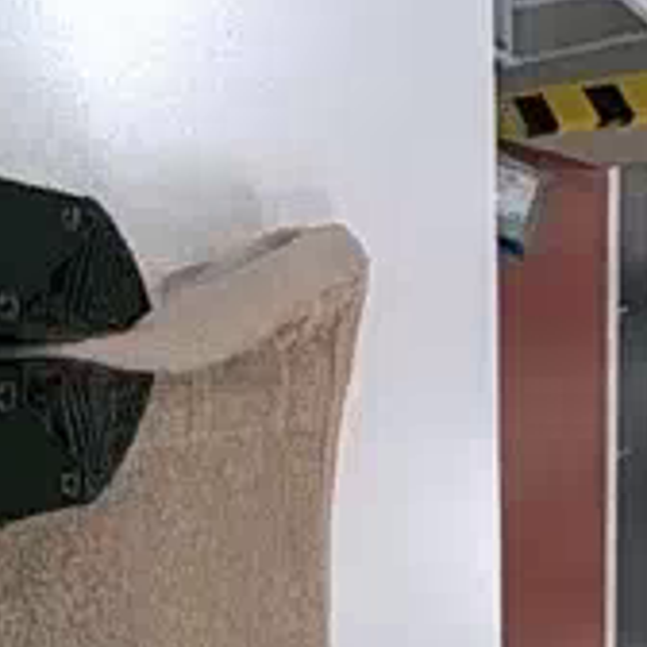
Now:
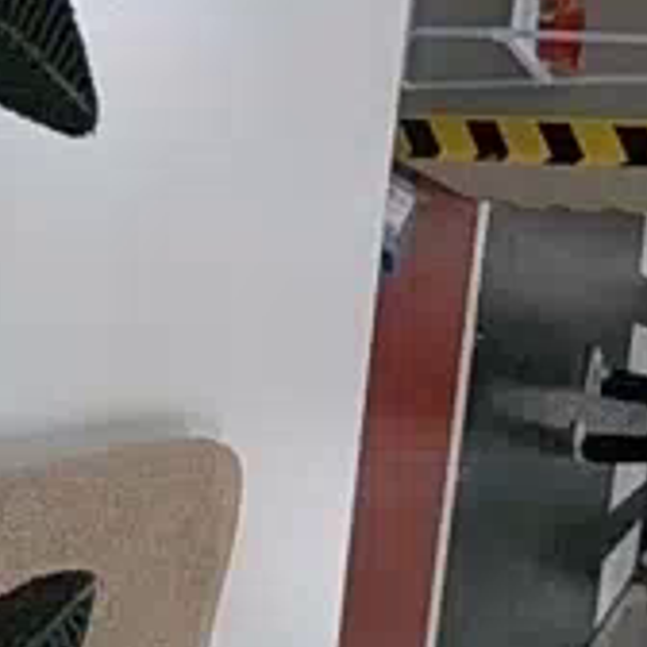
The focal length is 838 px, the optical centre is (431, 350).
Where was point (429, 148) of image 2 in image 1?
[546, 123]
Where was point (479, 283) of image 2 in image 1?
[617, 251]
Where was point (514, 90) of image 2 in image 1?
[632, 46]
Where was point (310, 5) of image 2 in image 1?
[364, 44]
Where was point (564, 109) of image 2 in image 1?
out of view
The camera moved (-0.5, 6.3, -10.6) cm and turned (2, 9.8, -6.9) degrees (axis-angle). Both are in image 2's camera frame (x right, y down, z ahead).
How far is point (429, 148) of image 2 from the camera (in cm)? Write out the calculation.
In image 1: (546, 123)
Lens distortion: small
Without the rotation = (546, 123) rotated by (-2, -9.8, 6.9) degrees = (426, 163)
Parallax in y = 163 − 148 = 15 px
Pixels from centre = 163 − 350 = -187 px
Depth = (focal length × move down − pixels from centre × move ahead) ÷ parallax = (838 × 6.3 − (-187) × (-10.6)) ÷ 15 = (5279.4 − 1982.2) ÷ 15 = 3297.2 ÷ 15 = 219.8 cm
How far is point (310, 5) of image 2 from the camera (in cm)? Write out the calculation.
In image 1: (364, 44)
Lens distortion: small
Without the rotation = (364, 44) rotated by (-2, -9.8, 6.9) degrees = (255, 55)
Parallax in x = 255 − 310 = -55 px
Pixels from centre = 255 − 431 = -176 px
Depth = (focal length × move right − pixels from centre × move ahead) ÷ parallax = (838 × (-0.5) − (-176) × (-10.6)) ÷ (-55) = (-419 − 1865.6) ÷ (-55) = -2284.6 ÷ (-55) = 41.5 cm
